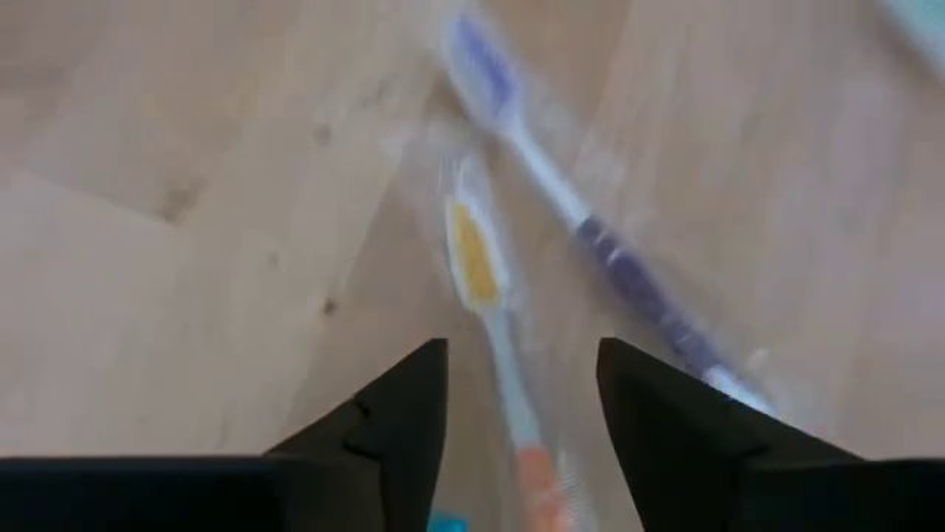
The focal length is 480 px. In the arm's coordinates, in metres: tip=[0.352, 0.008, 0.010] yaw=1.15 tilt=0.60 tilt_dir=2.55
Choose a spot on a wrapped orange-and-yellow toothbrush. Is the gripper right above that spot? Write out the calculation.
Wrapped orange-and-yellow toothbrush: at (480, 274)
Going straight down, the gripper lands at: (508, 358)
Offset right in the picture ≈ -0.007 m
Offset up in the picture ≈ 0.022 m
Picture right, in the arm's axes = (cos(yaw), sin(yaw)) = (cos(1.15), sin(1.15)) = (0.408, 0.913)
Picture up, in the arm's axes = (-sin(yaw), cos(yaw)) = (-0.913, 0.408)
Move = offset right × picture right + offset up × picture up = -0.007 × (0.408, 0.913) + 0.022 × (-0.913, 0.408) = (-0.023, 0.003) m
New position = tip + move = (0.352, 0.008) + (-0.023, 0.003) = (0.329, 0.011) m
Length of the move = √((-0.023)² + 0.003²) = 0.023 m
Lined up (within 0.02 m)? 0.023 ≥ 0.02, so no
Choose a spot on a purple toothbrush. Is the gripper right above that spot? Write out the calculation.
Purple toothbrush: at (620, 266)
Going straight down, the gripper lands at: (508, 358)
Offset right in the picture ≈ 0.030 m
Offset up in the picture ≈ 0.023 m
Picture right, in the arm's axes = (cos(yaw), sin(yaw)) = (cos(1.15), sin(1.15)) = (0.408, 0.913)
Picture up, in the arm's axes = (-sin(yaw), cos(yaw)) = (-0.913, 0.408)
Move = offset right × picture right + offset up × picture up = 0.030 × (0.408, 0.913) + 0.023 × (-0.913, 0.408) = (-0.009, 0.037) m
New position = tip + move = (0.352, 0.008) + (-0.009, 0.037) = (0.343, 0.045) m
Length of the move = √((-0.009)² + 0.037²) = 0.038 m
Lined up (within 0.02 m)? 0.038 ≥ 0.02, so no
